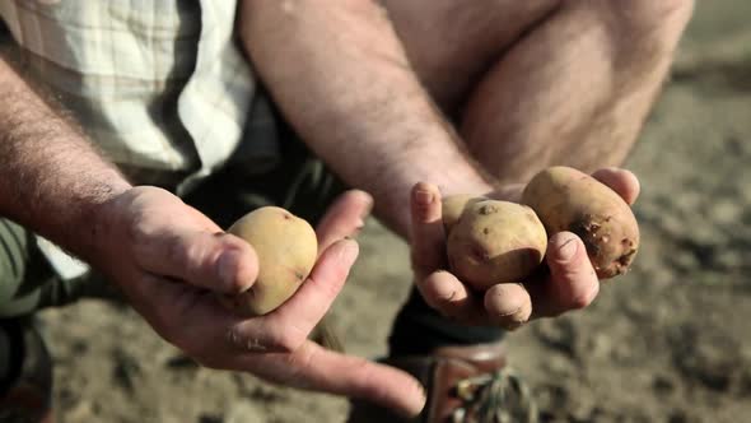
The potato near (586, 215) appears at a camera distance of 87.5 centimetres.
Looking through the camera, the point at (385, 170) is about 102.3 centimetres away.
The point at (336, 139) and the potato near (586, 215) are 22.2 centimetres apart.
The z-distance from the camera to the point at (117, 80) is 99.5 centimetres.
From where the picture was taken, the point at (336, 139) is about 104.3 centimetres away.
